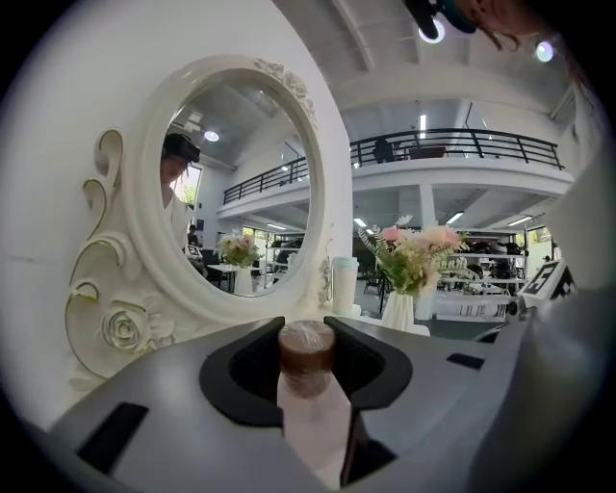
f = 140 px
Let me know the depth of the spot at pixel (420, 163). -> It's 2.03 m away.
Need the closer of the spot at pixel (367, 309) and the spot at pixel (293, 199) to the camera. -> The spot at pixel (367, 309) is closer.
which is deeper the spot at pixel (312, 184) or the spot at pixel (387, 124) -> Looks like the spot at pixel (387, 124).
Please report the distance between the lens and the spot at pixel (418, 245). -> That's 0.21 m.
